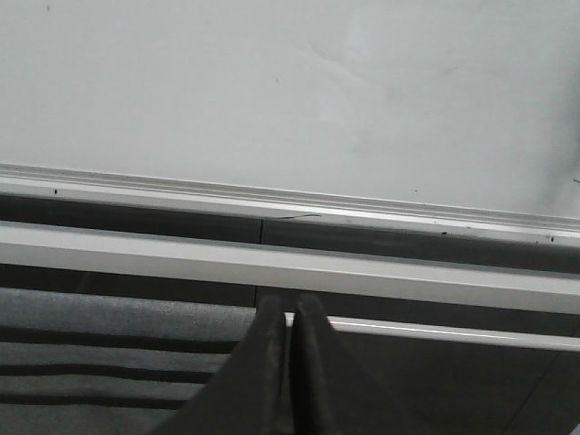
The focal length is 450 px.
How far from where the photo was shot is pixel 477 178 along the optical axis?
0.816 ft

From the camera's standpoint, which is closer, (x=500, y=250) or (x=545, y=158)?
(x=545, y=158)

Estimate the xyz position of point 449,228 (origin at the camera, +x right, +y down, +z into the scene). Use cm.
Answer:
(9.4, 0.6, 26.8)

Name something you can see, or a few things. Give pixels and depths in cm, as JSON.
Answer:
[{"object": "board", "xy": [291, 90], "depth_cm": 21.9}]

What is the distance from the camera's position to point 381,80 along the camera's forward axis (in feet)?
0.704

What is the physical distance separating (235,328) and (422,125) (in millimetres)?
198

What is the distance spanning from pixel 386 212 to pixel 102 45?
173mm

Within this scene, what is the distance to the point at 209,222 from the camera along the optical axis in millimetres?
276

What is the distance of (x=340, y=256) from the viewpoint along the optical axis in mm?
295

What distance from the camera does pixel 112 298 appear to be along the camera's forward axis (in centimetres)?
31.6

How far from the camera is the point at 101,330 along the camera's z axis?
330mm

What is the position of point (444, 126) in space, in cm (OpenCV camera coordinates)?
(7.9, -4.6, 22.9)

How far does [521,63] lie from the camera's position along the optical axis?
208 mm

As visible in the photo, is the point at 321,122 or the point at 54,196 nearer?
the point at 321,122

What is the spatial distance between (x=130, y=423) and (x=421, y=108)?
37.2 centimetres

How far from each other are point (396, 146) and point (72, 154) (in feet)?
0.569

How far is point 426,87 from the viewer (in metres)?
0.216

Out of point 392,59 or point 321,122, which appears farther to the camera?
point 321,122
